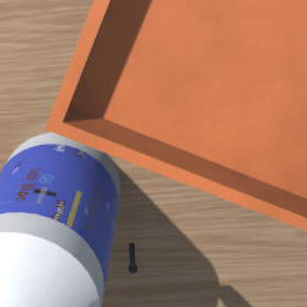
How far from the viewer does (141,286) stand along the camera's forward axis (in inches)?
12.01

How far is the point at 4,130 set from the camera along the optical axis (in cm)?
26.9

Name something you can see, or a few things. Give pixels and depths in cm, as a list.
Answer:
- bolt (132, 263): 29.5 cm
- bottle (29, 262): 18.1 cm
- tray (248, 59): 24.9 cm

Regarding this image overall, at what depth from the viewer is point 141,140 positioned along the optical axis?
10.14 inches

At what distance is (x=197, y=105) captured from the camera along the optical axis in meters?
0.259

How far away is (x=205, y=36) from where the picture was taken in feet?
0.804

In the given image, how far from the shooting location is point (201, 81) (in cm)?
25.4

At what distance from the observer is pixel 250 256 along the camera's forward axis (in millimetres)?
296
